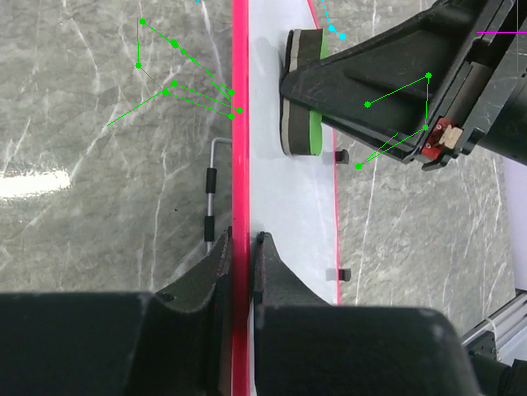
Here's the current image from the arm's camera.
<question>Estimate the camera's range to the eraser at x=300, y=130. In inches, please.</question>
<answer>Approx. 7.2 in</answer>
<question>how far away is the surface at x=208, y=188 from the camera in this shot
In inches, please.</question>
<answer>Approx. 13.2 in</answer>
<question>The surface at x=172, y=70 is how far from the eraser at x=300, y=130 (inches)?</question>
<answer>Approx. 7.7 in</answer>
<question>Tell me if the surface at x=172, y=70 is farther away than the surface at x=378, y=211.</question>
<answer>No</answer>
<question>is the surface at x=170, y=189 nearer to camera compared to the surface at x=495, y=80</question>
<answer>No</answer>
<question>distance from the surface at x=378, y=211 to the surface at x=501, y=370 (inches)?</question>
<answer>Approx. 13.9 in</answer>
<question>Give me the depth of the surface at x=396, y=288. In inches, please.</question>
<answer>Approx. 19.3 in</answer>
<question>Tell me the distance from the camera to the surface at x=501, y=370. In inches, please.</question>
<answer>Approx. 20.8 in</answer>
